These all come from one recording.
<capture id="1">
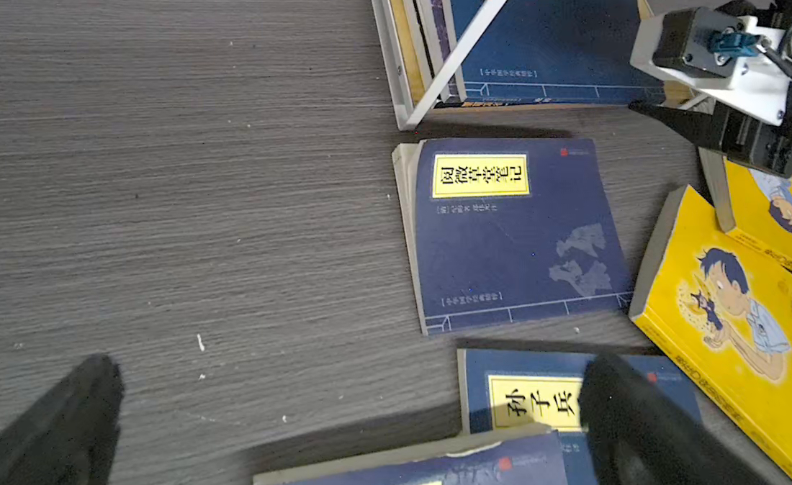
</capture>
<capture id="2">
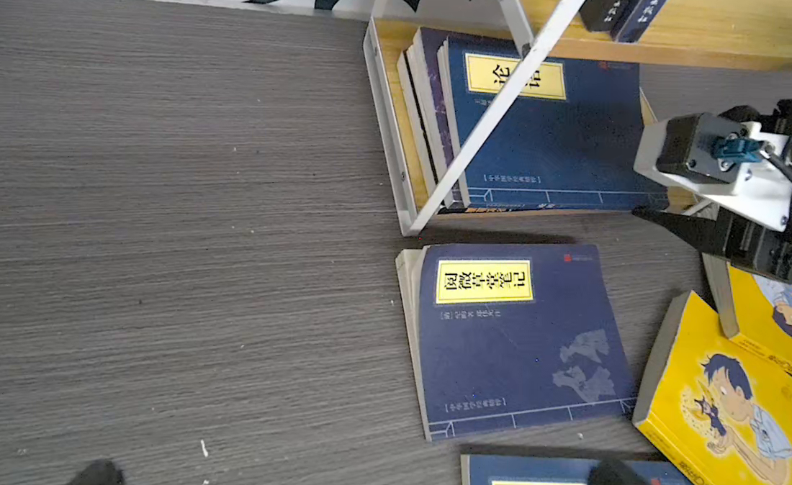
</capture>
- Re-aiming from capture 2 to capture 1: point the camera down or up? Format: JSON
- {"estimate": "down"}
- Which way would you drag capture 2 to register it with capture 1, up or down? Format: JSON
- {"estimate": "up"}
